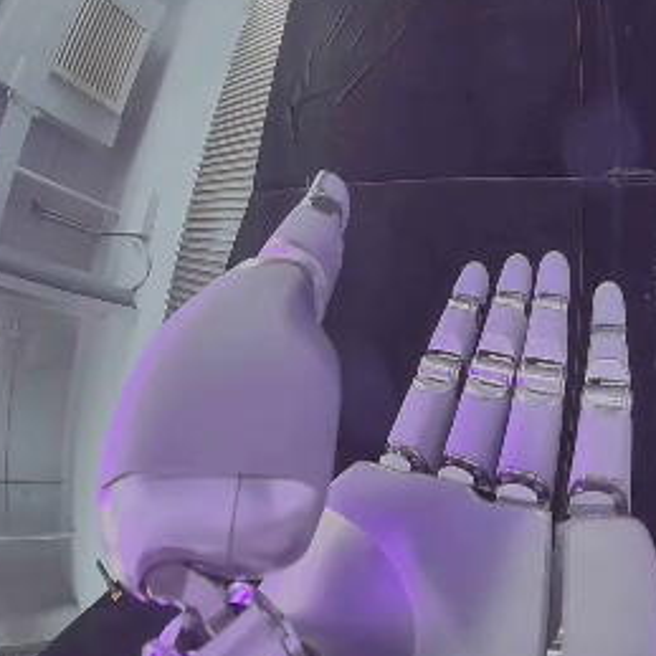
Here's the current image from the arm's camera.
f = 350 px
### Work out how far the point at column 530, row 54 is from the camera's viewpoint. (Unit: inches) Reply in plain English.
Estimated at 23.6 inches.

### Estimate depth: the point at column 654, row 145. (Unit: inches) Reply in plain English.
I'd say 17.3 inches.

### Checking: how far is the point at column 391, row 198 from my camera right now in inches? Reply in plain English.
Depth: 30.0 inches.

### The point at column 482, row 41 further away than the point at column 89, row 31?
no

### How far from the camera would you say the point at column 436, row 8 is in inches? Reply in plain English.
Maybe 29.3 inches.

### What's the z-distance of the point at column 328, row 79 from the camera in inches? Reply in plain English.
I'd estimate 36.4 inches.

